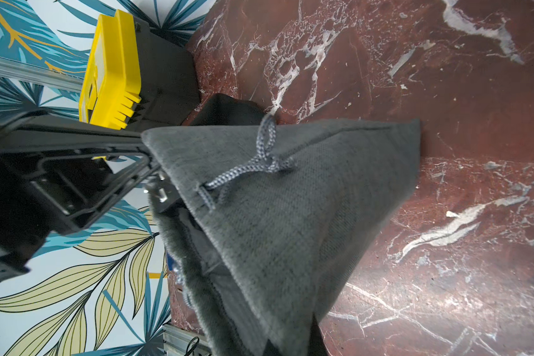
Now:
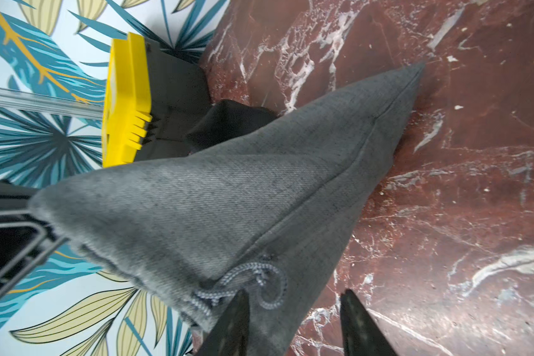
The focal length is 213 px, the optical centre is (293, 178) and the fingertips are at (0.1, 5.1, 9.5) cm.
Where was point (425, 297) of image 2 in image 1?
[370, 264]
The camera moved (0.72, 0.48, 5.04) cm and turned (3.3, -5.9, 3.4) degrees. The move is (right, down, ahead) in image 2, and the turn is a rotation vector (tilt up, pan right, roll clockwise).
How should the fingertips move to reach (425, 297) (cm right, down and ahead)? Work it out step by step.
Match in image 1: (370, 264)
Lens distortion: small
Corrected for the turn = (370, 264) rotated by (-3.3, 5.9, -3.4) degrees = (404, 277)
Parallax in x = 404 - 425 = -21 px
Pixels from centre = 404 - 293 = 111 px
Depth = (focal length * move right - pixels from centre * move ahead) / parallax = (213 * 0.72 - 111 * 5.04) / (-21) = (153.36 - 559.44) / (-21) = -406.08 / (-21) = 19.3 cm
Right of the camera: about 12.0 cm
Down from the camera: about 10.0 cm
Offset = (right, down, depth) - fingertips = (12.0, 10.0, 19.3) - (0.1, 5.1, 9.5) = (11.9, 4.9, 9.8) cm
Between the fingers? no
